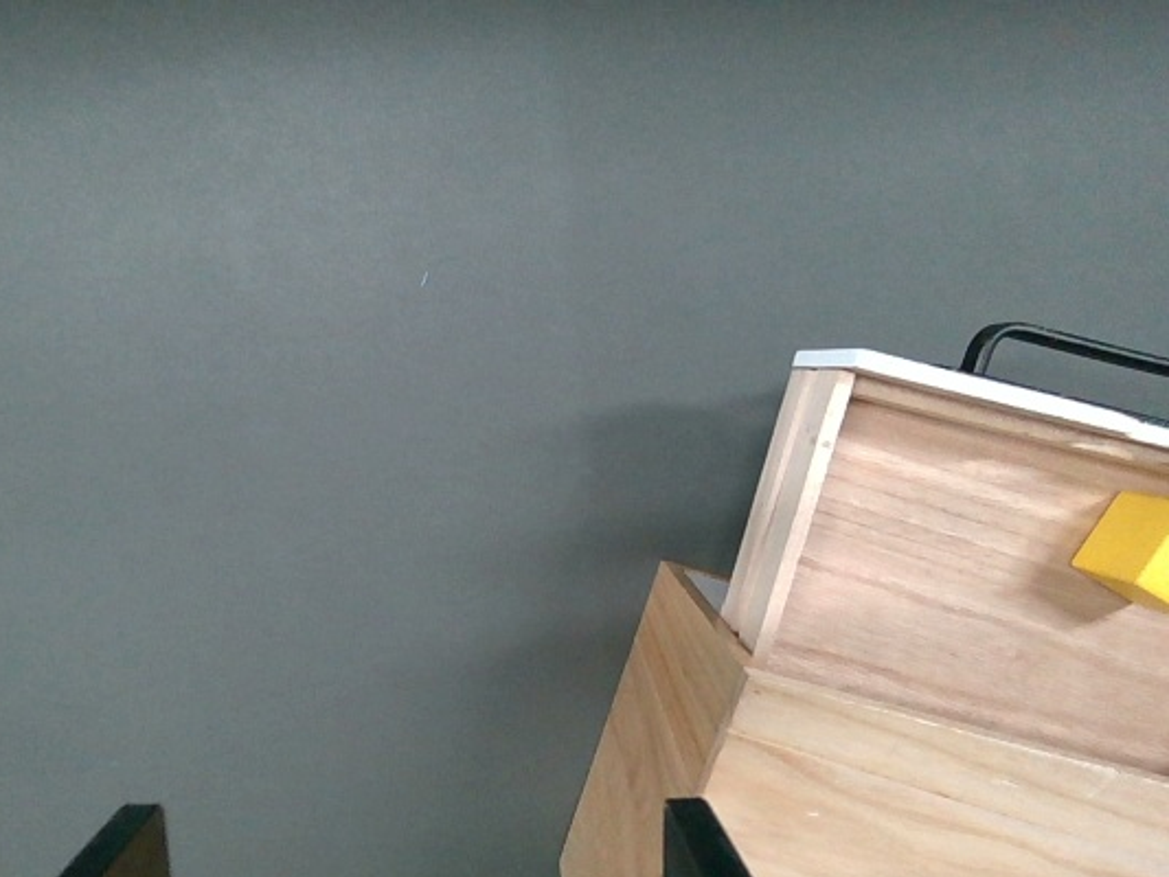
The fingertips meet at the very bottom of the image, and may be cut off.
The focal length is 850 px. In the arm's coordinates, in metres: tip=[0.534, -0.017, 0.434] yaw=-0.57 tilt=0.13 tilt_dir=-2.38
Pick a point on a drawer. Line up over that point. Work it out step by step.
Drawer: at (950, 568)
Where the gripper would land: (478, 491)
Error right in the picture ≈ 0.272 m
Error up in the picture ≈ -0.029 m
Picture right, in the arm's axes = (cos(yaw), sin(yaw)) = (cos(-0.57), sin(-0.57)) = (0.842, -0.540)
Picture up, in the arm's axes = (-sin(yaw), cos(yaw)) = (0.540, 0.842)
Move = error right · picture right + error up · picture up = 0.272 · (0.842, -0.540) + (-0.029) · (0.540, 0.842) = (0.213, -0.171) m
Goal = tip + move = (0.534, -0.017) + (0.213, -0.171) = (0.747, -0.188) m
Length of the move = √(0.213² + (-0.171)²) = 0.273 m
Lined up to begin with (within 0.02 m)? 0.273 ≥ 0.02, so no
